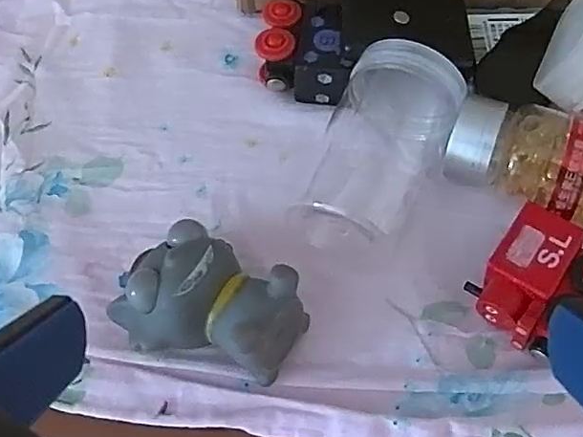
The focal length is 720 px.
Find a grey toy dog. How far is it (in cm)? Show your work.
Location: (185, 296)
Edge pixels: (131, 268), (291, 347)
Apparent span = sqrt((291 - 131)**2 + (347 - 268)**2) = 178 px
Actual span ~ 6.9 cm
Distance = focal length * actual span / apparent span = 720 * 6.9 / 178 = 27.9 cm
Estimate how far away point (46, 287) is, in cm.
29.6
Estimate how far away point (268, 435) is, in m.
0.259
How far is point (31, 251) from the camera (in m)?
0.307
